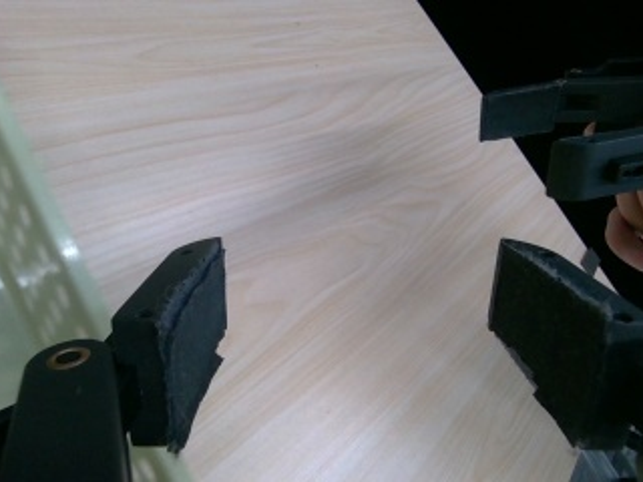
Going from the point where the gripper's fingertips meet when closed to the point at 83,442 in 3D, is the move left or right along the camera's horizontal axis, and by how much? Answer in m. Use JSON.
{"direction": "left", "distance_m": 0.036}

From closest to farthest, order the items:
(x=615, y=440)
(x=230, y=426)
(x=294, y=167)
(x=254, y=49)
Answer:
(x=615, y=440) → (x=230, y=426) → (x=294, y=167) → (x=254, y=49)

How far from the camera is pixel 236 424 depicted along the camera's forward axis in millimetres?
219

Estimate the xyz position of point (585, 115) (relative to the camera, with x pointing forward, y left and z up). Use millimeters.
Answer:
(220, -134, 64)

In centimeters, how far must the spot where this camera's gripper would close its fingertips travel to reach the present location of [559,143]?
10.3

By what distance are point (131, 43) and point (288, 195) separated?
141 mm

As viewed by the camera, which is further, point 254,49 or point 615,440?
point 254,49

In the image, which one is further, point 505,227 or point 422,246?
point 505,227

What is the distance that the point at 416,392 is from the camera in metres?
0.291

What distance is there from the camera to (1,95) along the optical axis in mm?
140

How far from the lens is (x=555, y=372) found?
0.254 feet

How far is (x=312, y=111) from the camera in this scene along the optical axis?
1.152 feet

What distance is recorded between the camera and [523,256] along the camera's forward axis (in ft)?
0.284

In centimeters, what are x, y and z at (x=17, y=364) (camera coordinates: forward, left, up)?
(17.9, 12.6, -5.1)

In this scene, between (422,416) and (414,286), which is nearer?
(422,416)

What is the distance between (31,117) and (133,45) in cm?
8.9

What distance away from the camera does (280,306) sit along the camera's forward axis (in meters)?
0.261

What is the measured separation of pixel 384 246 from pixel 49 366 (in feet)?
0.938

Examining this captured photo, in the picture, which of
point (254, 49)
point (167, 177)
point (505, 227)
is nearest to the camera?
point (167, 177)

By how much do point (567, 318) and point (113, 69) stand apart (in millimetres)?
282

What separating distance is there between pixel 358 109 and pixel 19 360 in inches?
12.20

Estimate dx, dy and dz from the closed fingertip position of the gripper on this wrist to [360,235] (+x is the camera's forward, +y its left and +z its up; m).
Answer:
(0.210, -0.019, 0.011)

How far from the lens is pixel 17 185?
138 millimetres

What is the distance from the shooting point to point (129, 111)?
26.0 centimetres

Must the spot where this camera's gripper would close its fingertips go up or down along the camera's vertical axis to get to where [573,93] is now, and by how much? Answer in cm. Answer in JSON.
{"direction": "up", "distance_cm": 8.1}

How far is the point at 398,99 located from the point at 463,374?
0.265m

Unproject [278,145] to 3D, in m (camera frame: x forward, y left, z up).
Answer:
(0.315, 0.031, 0.069)
